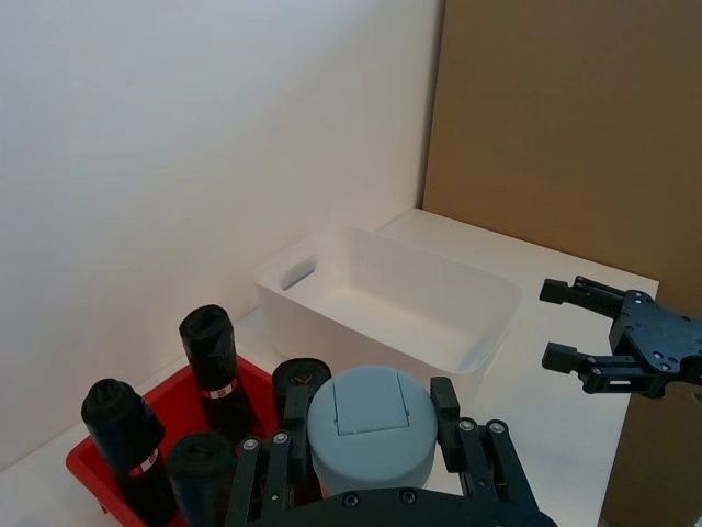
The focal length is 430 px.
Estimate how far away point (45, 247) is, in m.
0.393
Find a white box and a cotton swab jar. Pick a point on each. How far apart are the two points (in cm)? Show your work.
White box: at (389, 298), depth ≈ 66.2 cm
Cotton swab jar: at (368, 429), depth ≈ 16.6 cm
Difference across the image ≈ 5.1 cm
Depth difference = 66.2 − 16.6 = 49.6 cm
Total distance = √(difference across the image² + depth difference²) = √(5.1² + 49.6²) = 49.9 cm
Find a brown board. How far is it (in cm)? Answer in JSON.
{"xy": [570, 144], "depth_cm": 74.4}
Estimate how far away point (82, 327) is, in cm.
44.7
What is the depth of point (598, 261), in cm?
79.4
